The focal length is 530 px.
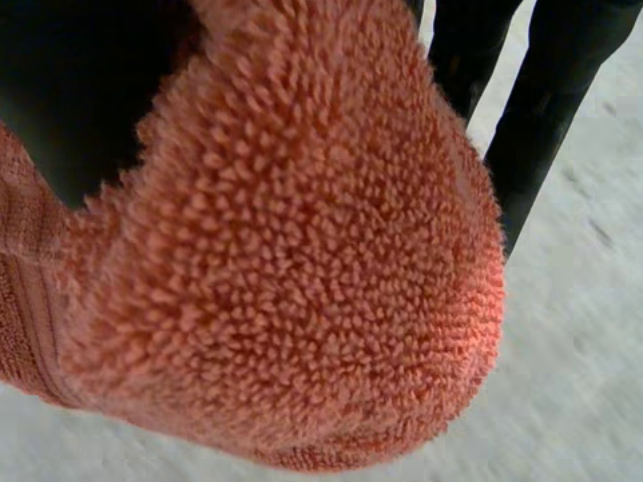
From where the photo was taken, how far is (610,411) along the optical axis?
0.533 meters

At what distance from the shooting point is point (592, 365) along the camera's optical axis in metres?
0.550

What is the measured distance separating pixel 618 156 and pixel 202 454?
59.5 cm

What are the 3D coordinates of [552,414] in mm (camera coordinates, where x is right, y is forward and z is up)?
(232, 523, -174)

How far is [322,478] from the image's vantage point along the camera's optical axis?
0.468 meters

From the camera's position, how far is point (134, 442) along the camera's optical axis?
457 mm

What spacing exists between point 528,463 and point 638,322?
8.26 inches

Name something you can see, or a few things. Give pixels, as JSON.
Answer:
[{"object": "orange towel", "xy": [305, 254]}]

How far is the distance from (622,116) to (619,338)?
0.982 ft

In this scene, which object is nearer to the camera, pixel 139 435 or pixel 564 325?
pixel 139 435

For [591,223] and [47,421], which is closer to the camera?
[47,421]

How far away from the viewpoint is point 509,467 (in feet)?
1.629

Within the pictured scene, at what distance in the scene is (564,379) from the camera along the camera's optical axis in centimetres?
53.9

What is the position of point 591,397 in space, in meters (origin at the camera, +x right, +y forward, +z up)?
(0.277, 0.536, -0.161)

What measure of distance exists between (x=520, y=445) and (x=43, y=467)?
43.9cm

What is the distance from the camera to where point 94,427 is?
45.7cm

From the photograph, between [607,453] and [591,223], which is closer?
[607,453]

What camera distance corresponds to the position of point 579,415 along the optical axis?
52.6 centimetres
